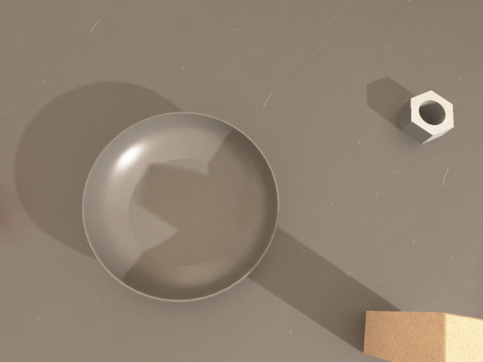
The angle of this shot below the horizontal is 72 degrees.
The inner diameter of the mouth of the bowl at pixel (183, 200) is 5.5 in.
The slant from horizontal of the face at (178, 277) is 32 degrees.
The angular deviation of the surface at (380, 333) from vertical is 0 degrees.
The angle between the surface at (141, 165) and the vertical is 62 degrees.
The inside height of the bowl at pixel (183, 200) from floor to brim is 1.3 in.
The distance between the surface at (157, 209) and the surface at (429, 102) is 10.1 in.
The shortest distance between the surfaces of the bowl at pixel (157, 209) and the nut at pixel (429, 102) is 5.5 in.
